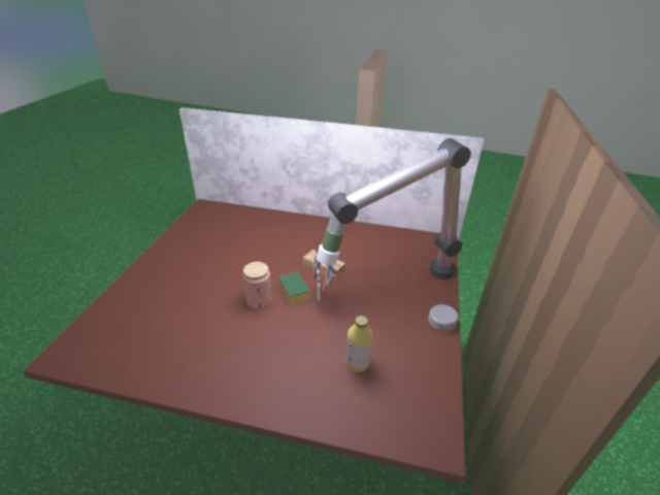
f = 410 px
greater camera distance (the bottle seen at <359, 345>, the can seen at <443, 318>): The can
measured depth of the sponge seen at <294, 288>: 1.30 meters
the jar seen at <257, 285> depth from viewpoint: 1.22 meters
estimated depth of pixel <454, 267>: 1.41 meters
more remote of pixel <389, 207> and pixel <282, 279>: Pixel <389, 207>
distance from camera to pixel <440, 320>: 1.21 meters
